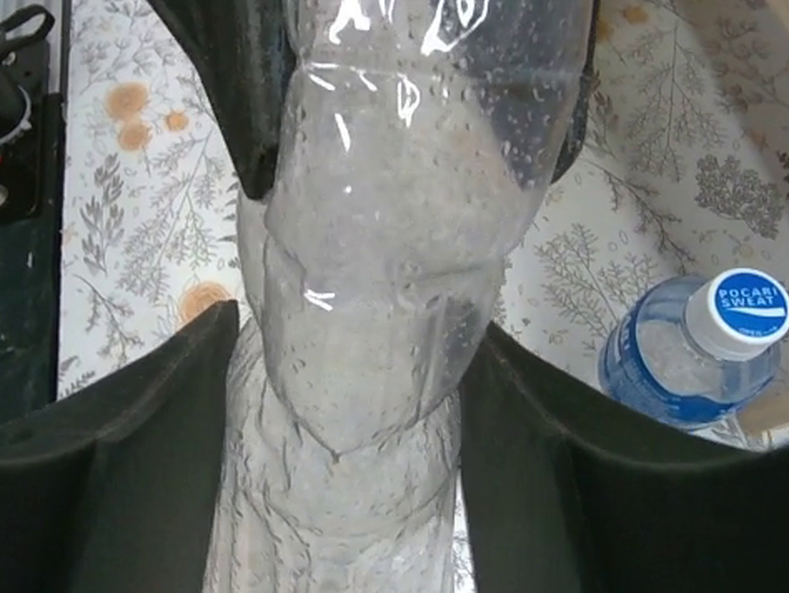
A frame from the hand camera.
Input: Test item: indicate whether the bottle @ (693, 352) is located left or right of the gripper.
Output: right
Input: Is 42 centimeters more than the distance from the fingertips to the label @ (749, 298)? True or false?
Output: true
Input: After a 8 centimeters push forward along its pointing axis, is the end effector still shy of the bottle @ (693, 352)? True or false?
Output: false
